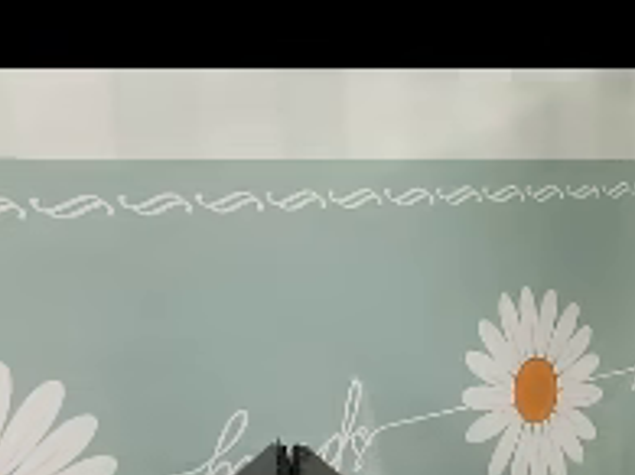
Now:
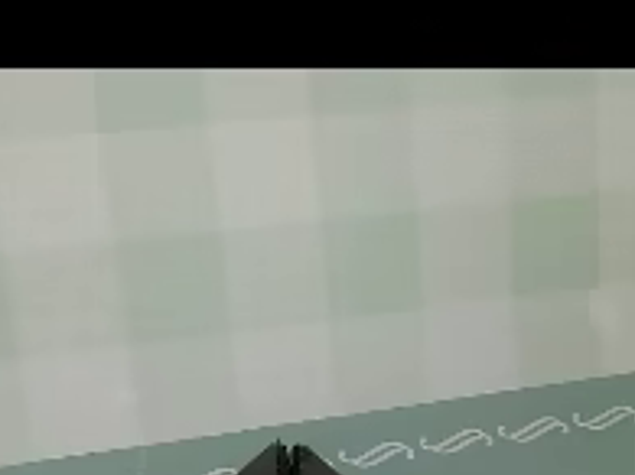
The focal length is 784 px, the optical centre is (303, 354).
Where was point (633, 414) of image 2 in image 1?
[377, 199]
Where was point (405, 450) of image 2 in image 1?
[183, 204]
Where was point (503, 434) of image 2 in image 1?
[271, 200]
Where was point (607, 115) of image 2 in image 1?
out of view
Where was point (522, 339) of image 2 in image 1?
[282, 113]
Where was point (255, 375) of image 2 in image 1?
[30, 101]
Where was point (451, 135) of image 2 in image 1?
out of view
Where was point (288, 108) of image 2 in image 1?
out of view
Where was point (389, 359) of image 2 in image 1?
[164, 109]
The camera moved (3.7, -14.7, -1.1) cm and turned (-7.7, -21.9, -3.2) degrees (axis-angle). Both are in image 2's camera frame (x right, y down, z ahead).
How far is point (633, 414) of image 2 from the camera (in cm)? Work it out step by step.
Same point in image 1: (377, 199)
Lens distortion: small
Without the rotation = (377, 199) rotated by (7.7, 21.9, 3.2) degrees = (732, 72)
Disparity in y = 72 - 414 = -342 px
Pixels from centre = 72 - 354 = -282 px
Depth = (focal length * move down - pixels from centre * move ahead) / disparity = (784 * (-14.7) - (-282) * (-1.1)) / (-342) = (-11524.8 - 310.2) / (-342) = -11835 / (-342) = 34.6 cm
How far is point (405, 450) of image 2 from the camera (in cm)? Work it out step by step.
Same point in image 1: (183, 204)
Lens distortion: small
Without the rotation = (183, 204) rotated by (7.7, 21.9, 3.2) degrees = (501, 88)
Disparity in y = 88 - 450 = -362 px
Pixels from centre = 88 - 354 = -266 px
Depth = (focal length * move down - pixels from centre * move ahead) / disparity = (784 * (-14.7) - (-266) * (-1.1)) / (-362) = (-11524.8 - 292.6) / (-362) = -11817.4 / (-362) = 32.6 cm
